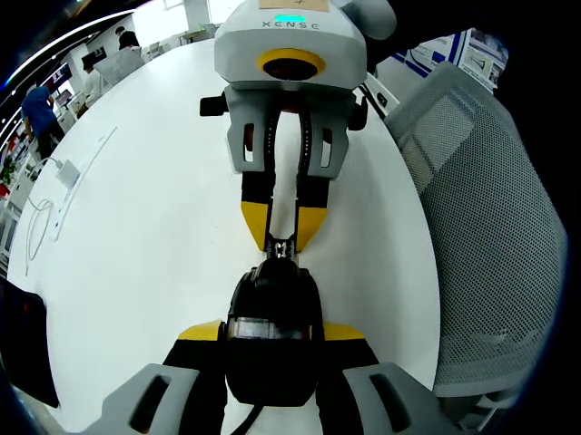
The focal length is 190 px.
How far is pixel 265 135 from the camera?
0.406 ft

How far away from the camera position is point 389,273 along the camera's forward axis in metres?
0.165

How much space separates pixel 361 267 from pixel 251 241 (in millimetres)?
106

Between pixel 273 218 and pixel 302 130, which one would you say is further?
pixel 273 218

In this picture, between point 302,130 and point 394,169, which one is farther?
point 394,169

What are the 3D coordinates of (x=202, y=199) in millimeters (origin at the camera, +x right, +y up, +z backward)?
(-83, 33, -196)

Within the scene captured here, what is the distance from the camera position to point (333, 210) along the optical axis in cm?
19.2

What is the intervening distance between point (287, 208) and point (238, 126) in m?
0.096

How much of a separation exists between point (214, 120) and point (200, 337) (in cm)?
29.8

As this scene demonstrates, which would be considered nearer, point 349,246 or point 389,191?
point 349,246

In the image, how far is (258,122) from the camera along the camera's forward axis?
0.119 metres

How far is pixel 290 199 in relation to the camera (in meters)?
0.196

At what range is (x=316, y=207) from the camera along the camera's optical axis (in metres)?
0.141

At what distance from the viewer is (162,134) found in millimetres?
254

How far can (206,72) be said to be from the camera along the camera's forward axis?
392 millimetres

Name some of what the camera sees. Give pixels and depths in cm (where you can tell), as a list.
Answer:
- case (272,326): 7.6 cm
- grey mesh chair (471,227)
- end hook (281,246): 16.4 cm

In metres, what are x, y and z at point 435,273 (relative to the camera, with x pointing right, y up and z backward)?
(0.175, -0.048, -0.163)

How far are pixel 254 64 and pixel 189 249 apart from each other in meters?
0.162
